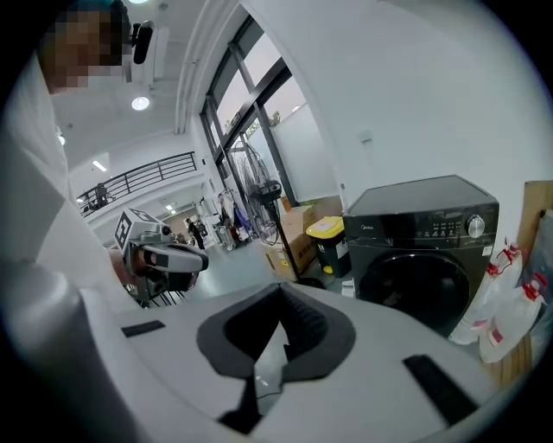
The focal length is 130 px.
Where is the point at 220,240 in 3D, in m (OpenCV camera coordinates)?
(-1.926, 0.706, 4.144)

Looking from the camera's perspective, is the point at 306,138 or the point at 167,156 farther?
the point at 167,156

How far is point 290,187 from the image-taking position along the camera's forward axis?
2088 mm

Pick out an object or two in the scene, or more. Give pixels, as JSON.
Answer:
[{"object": "door", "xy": [420, 292]}, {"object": "round silver knob", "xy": [474, 226]}, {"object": "white wall", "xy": [415, 104]}, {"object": "washing machine", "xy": [423, 250]}]

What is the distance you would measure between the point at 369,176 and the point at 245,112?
2272 mm

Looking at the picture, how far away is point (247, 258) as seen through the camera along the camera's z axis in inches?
97.63

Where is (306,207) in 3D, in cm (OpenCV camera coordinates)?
(36.9, -16.7, 168.7)

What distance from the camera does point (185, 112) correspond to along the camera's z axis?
2918 mm

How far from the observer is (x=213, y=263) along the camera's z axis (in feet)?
9.41

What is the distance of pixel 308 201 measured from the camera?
1.97 meters

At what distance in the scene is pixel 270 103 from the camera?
65.24 inches

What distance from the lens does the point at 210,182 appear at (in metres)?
3.96

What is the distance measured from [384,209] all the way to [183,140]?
606.6 cm

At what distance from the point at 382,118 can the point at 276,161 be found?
5.141 feet

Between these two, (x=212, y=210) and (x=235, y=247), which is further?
(x=212, y=210)

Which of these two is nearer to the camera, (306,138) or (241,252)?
(306,138)

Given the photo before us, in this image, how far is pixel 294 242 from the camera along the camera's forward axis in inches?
55.20

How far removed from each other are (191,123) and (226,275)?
494.3 centimetres
